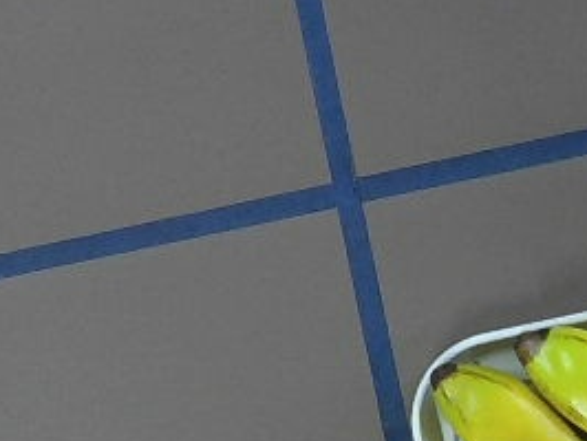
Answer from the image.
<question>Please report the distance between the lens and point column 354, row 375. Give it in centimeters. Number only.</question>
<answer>39.9</answer>
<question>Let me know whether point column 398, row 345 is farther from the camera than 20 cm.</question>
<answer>yes</answer>
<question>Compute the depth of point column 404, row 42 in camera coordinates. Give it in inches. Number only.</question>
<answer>15.7</answer>
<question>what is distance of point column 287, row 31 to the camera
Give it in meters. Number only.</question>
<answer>0.402</answer>
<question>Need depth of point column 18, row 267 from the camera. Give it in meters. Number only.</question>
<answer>0.410</answer>
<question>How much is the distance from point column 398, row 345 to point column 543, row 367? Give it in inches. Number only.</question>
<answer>2.3</answer>
